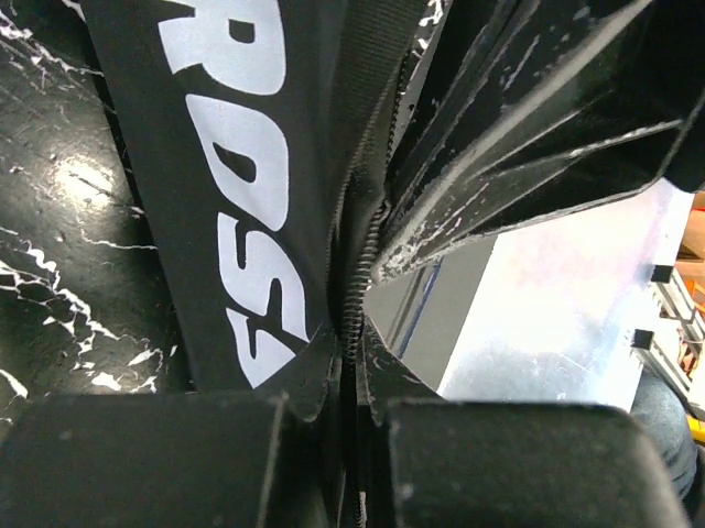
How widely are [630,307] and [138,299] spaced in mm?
658

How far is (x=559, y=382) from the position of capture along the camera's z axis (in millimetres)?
515

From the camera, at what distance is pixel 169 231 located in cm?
21.8

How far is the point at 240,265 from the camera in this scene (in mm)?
183

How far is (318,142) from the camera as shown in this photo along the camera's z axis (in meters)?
0.12

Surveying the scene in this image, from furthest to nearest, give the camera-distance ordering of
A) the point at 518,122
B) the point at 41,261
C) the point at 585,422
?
the point at 41,261
the point at 518,122
the point at 585,422

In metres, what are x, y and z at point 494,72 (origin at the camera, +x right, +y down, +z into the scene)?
(0.027, -0.038, 0.082)

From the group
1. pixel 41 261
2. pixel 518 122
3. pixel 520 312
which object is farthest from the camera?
pixel 520 312

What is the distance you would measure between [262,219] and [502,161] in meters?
0.09

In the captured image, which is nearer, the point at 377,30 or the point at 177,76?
the point at 377,30

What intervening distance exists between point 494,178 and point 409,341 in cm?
26.2

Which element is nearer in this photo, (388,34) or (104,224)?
(388,34)

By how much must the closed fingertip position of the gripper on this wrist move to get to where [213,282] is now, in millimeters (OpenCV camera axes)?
(-66, -13, 56)

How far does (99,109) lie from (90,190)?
0.04m

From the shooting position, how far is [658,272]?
2.195ft

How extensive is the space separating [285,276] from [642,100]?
11.7 centimetres

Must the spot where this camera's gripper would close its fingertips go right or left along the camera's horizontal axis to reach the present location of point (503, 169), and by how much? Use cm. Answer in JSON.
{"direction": "right", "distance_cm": 3.7}

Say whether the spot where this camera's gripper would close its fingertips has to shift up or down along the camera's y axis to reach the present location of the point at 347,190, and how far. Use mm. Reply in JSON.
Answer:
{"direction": "up", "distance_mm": 38}

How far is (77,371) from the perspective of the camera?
8.49 inches

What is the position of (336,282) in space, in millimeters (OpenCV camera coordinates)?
(-5, 4, 116)

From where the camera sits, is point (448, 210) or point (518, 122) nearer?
point (518, 122)

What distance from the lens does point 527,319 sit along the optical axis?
457 millimetres

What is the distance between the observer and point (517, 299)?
442mm

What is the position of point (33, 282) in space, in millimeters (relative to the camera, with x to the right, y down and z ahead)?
(-152, 7, 201)

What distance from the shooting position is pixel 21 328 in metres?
0.20

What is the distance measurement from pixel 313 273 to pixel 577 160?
8.3 cm

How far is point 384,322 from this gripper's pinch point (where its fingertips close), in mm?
192
